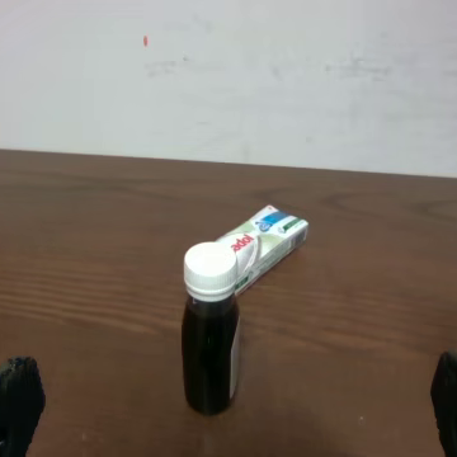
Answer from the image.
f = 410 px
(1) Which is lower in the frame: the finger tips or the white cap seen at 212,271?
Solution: The finger tips.
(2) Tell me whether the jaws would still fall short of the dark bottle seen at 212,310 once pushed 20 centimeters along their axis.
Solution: No.
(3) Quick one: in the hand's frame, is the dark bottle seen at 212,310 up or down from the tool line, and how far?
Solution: Down by 0.072 meters.
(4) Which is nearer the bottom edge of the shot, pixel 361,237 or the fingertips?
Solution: The fingertips.
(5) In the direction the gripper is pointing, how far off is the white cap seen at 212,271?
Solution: 0.122 meters.
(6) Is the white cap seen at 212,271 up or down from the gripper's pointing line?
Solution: Down.
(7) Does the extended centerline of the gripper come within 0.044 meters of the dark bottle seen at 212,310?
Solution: No.
